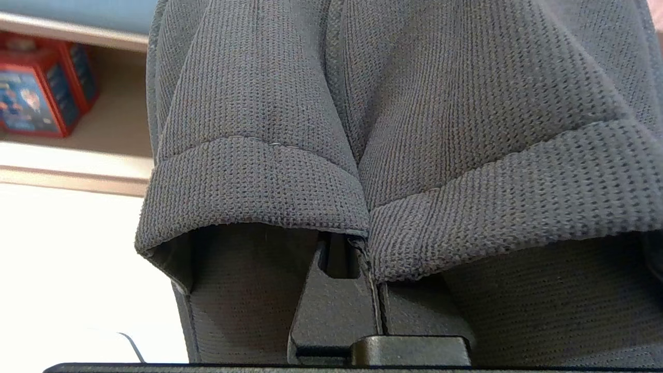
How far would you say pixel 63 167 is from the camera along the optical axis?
787mm

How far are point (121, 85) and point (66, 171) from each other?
0.349 metres

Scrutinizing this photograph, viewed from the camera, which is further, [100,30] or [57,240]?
[57,240]

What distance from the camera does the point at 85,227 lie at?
77.5 cm

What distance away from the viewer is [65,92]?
81.6cm

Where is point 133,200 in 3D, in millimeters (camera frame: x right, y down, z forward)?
(-508, 36, 849)

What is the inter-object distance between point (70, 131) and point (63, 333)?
0.508m

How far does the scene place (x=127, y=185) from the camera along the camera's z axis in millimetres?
817

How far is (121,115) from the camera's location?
931 mm

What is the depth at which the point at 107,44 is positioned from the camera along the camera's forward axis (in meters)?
0.566

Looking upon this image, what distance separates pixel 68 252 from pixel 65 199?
161 millimetres

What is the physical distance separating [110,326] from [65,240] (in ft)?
0.806

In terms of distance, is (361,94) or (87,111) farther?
(87,111)

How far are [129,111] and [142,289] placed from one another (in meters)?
0.523

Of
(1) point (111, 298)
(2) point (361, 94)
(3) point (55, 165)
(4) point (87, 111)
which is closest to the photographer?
(2) point (361, 94)

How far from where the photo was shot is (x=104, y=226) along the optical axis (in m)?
0.786

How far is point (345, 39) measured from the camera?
4.94 inches

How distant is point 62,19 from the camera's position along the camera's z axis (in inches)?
22.01

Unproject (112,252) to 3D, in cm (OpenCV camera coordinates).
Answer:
(-49.7, 14.8, 74.9)

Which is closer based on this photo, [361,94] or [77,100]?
[361,94]

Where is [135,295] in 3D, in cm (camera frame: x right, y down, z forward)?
(-41.4, 22.9, 69.7)

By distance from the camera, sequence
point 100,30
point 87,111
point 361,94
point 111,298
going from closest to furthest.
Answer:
point 361,94 < point 100,30 < point 111,298 < point 87,111

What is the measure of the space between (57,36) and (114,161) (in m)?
0.340
